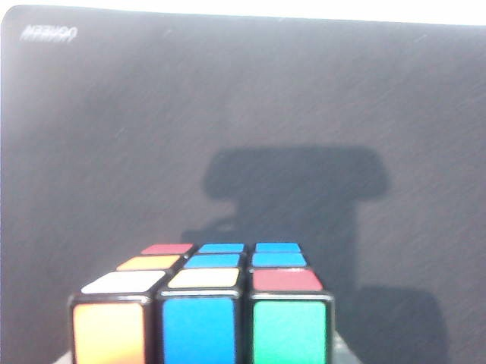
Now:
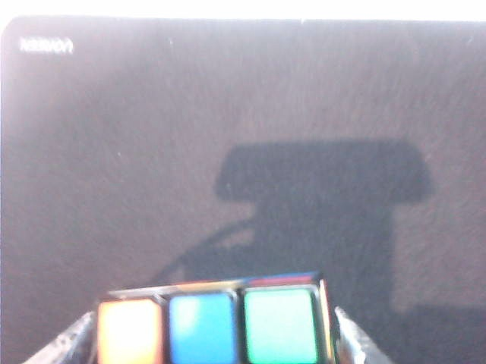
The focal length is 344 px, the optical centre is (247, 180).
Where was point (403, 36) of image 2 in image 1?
[365, 32]
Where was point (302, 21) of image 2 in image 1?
[280, 18]
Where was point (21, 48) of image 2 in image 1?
[19, 37]
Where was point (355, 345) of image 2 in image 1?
on the gripper
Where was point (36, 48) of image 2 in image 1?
[35, 37]
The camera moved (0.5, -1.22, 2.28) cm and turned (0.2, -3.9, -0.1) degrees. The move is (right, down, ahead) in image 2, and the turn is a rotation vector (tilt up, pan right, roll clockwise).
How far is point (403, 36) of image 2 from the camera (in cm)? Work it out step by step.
Same point in image 1: (365, 32)
Lens distortion: small
With the camera's turn undone = (365, 32) rotated by (-0.2, 3.9, 0.1) degrees = (392, 30)
Disparity in x = 392 − 403 = -11 px
Pixels from centre = 392 − 247 = 145 px
Depth = (focal length × move right − pixels from centre × move ahead) ÷ disparity = (344 × 0.5 − 145 × 2.28) ÷ (-11) = (172 − 330.6) ÷ (-11) = -158.6 ÷ (-11) = 14.4 cm
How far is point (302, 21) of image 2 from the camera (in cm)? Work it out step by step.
Same point in image 1: (280, 18)
Lens distortion: small
With the camera's turn undone = (280, 18) rotated by (-0.2, 3.9, 0.1) degrees = (304, 18)
Disparity in y = 18 − 21 = -3 px, too small to triangulate
Estimated depth ≈ 15.5 cm
